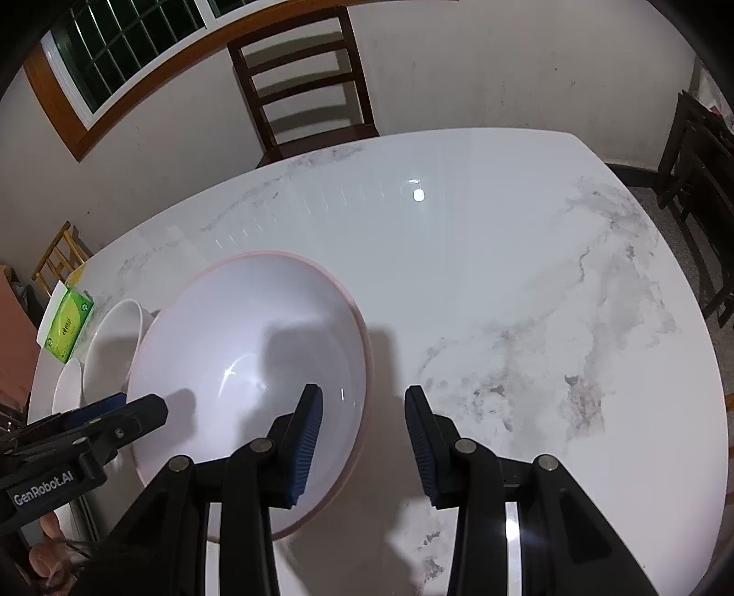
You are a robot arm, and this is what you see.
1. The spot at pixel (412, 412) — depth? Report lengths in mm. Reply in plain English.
Along the camera's viewing axis, the spot at pixel (412, 412) is 102 mm out.
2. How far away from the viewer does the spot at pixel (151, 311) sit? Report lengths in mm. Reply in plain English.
From the lens, the spot at pixel (151, 311) is about 278 mm away.
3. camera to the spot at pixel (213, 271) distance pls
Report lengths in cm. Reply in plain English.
Relative to the camera, the spot at pixel (213, 271) sits at a depth of 15.1 cm.
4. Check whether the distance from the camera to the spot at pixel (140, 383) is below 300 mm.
yes
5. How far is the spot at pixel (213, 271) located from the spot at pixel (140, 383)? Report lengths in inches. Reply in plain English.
The spot at pixel (213, 271) and the spot at pixel (140, 383) are 3.3 in apart.
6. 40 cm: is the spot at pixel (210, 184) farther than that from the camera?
yes
